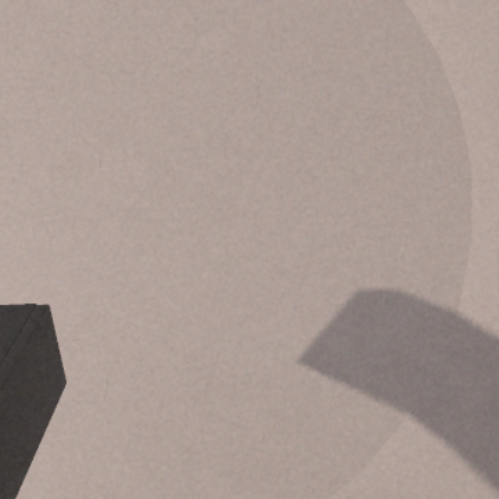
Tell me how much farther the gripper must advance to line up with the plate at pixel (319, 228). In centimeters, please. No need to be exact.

4 centimeters

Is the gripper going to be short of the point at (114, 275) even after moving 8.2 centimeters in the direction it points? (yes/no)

no

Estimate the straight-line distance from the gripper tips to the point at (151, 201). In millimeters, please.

57 millimeters

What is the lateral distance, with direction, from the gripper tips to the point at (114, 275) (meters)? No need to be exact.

0.04 meters left

